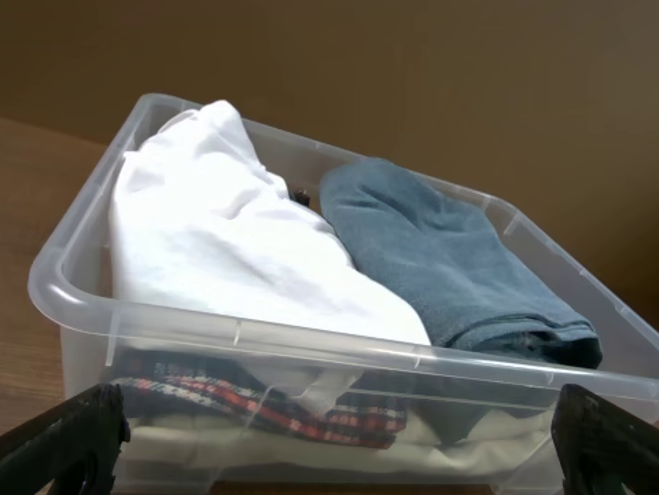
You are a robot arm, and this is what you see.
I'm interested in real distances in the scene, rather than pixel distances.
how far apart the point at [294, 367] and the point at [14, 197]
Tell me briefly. ~37.8 centimeters
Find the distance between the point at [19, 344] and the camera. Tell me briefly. The point at [19, 344] sits about 29.1 centimeters away.
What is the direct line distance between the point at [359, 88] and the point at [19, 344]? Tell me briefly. approx 44.2 centimeters
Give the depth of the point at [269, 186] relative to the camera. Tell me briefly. Around 34.5 centimeters.
